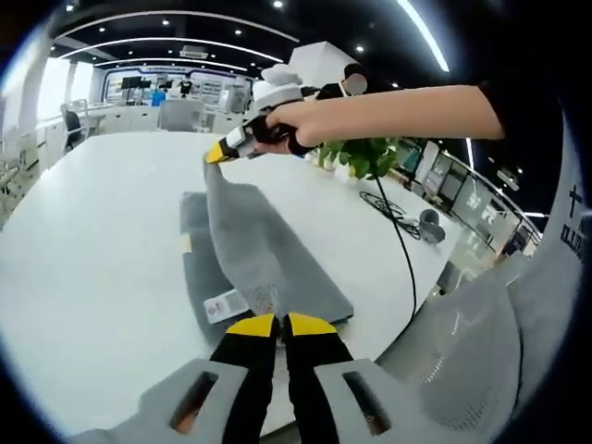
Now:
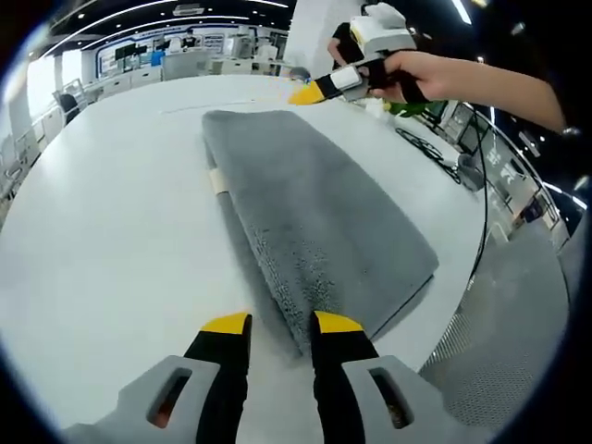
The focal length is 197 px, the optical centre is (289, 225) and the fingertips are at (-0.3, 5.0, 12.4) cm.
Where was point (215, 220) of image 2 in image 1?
[181, 276]
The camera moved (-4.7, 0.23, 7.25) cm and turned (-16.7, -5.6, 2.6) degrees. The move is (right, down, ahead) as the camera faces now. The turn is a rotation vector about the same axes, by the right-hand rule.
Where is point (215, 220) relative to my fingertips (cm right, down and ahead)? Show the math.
In image 1: (181, 276)
Lens distortion: too large to triangulate
Estimated depth ≈ 16.8 cm
Right of the camera ≈ -6.6 cm
Down from the camera ≈ -0.4 cm
Offset = (right, down, depth) − fingertips = (-6.6, -0.4, 16.8) − (-0.3, 5.0, 12.4) = (-6.3, -5.4, 4.4) cm
Between the fingers? no
